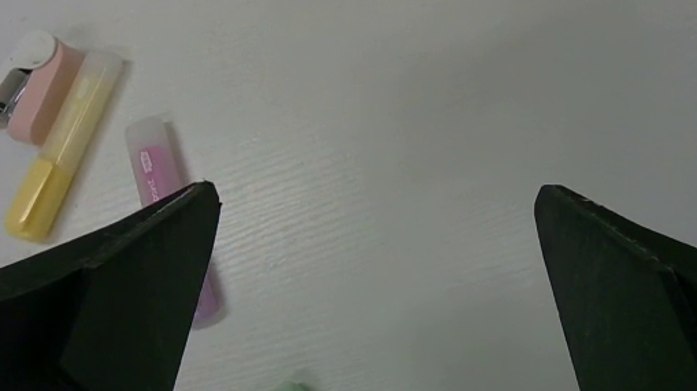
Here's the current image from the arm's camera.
Which direction, right or left, would a robot push the purple highlighter near (156, 174) to get it to the yellow highlighter near (29, 219)?
(A) left
(B) right
=> (A)
Quick check: is the yellow highlighter near (29, 219) less than 1 centimeter wide?
(A) Yes
(B) No
=> (B)
